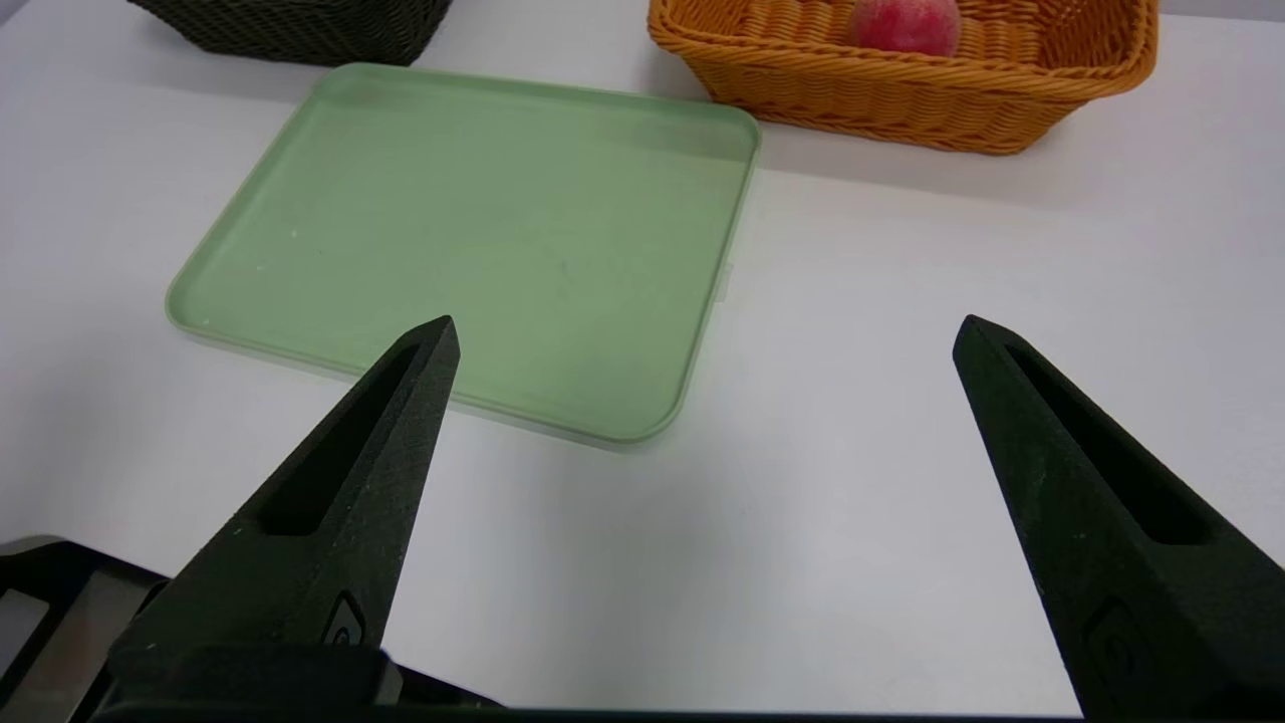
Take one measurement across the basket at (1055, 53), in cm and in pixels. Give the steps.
Actual size ≈ 25.7 cm
Opposite edges: (698, 77), (1146, 77)
Apparent size = 1146 - 698 = 448 px
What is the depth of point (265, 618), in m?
0.062
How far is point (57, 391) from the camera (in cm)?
44.6
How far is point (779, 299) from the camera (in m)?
0.409
